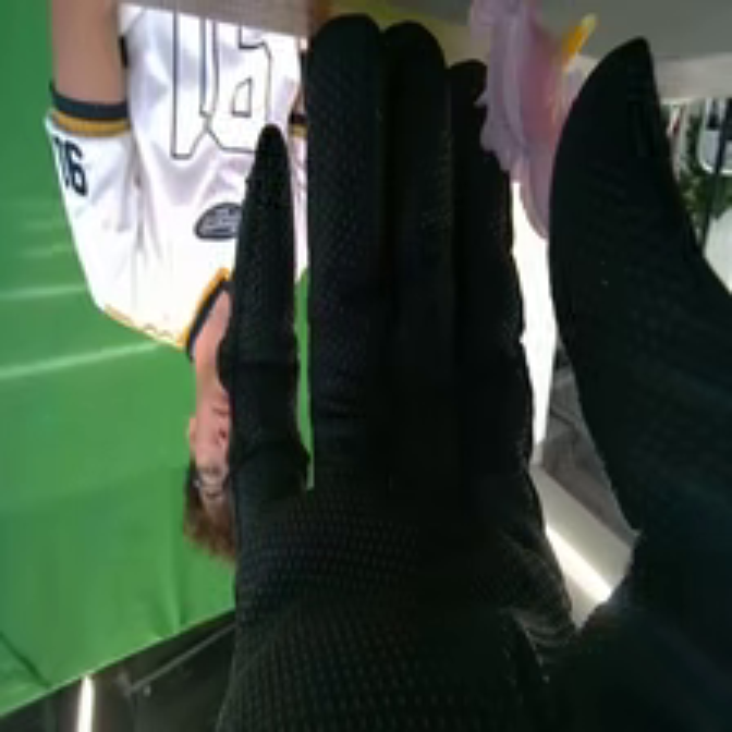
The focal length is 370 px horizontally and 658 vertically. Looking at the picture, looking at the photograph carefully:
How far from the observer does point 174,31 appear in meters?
0.578

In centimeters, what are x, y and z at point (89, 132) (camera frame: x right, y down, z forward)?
(-43.6, -20.3, 57.0)

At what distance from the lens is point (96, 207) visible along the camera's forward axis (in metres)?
0.607

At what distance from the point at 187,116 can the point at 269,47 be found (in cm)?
15.3

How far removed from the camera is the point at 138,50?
578 millimetres

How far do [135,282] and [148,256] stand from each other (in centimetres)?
3.8

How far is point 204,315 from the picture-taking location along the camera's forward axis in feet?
2.470

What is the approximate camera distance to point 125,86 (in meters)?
0.586

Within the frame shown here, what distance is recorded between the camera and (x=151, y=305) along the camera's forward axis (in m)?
0.705

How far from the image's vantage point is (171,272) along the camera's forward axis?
2.282 feet

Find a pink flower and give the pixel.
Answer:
(517, 99)

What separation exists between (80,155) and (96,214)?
0.056 m

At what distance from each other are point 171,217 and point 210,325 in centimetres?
14.1

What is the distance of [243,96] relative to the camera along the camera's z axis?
0.637 metres

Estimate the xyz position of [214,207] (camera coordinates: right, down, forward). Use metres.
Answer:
(-0.286, -0.161, 0.676)
